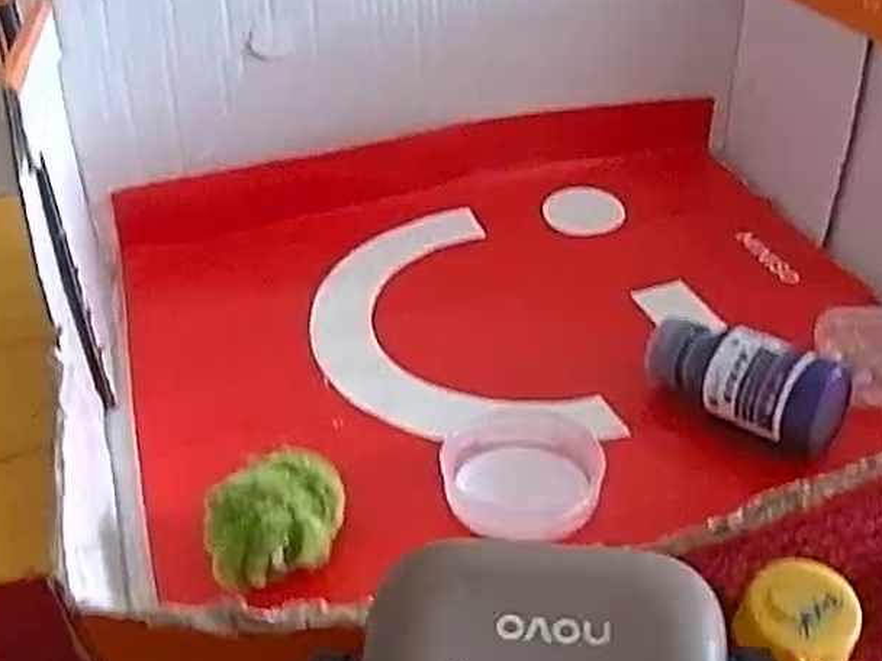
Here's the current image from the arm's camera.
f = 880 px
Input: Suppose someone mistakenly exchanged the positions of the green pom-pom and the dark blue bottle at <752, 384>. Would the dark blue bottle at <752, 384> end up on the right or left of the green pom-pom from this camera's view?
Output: left
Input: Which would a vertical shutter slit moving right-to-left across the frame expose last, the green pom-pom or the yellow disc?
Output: the green pom-pom
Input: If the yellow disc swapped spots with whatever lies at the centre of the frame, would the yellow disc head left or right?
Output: left
